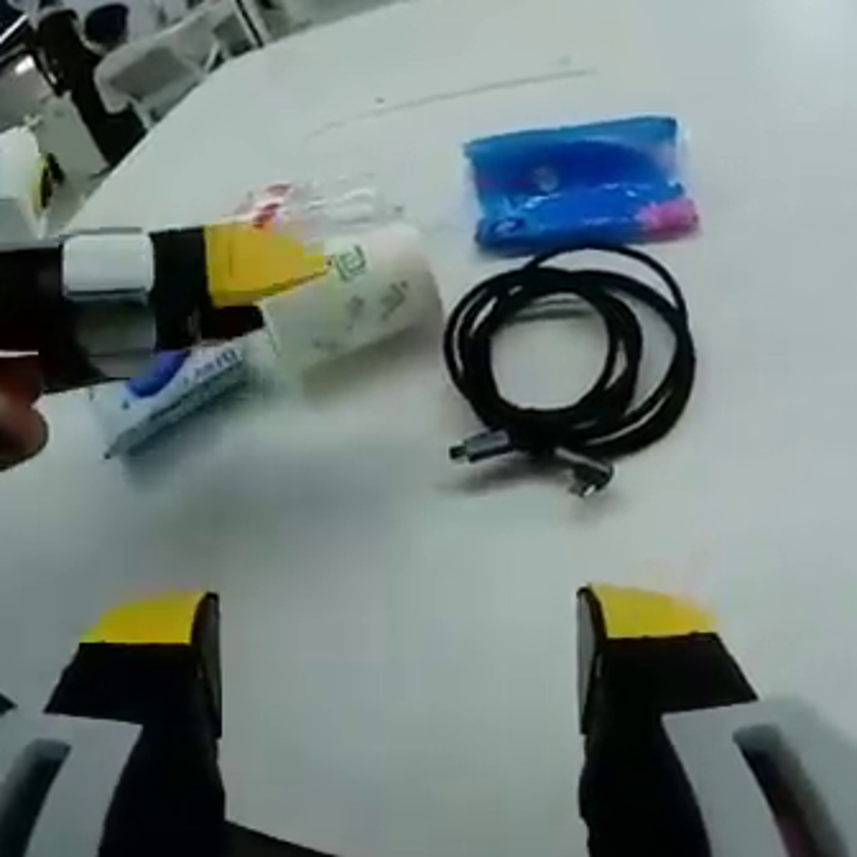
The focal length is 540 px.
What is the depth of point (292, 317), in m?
0.253
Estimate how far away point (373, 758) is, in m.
0.155
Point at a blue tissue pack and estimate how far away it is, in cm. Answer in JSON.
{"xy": [585, 184], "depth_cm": 29.0}
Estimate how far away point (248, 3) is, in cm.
300.2
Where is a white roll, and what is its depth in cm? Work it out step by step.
Pixel: (376, 289)
Endpoints: (329, 241), (366, 344)
Size in pixels = √((366 - 329)² + (344 - 241)²) = 109 px
Real size ≈ 5.3 cm
Depth = focal length · real size / size in pixels = 540 · 5.3 / 109 = 26.3 cm
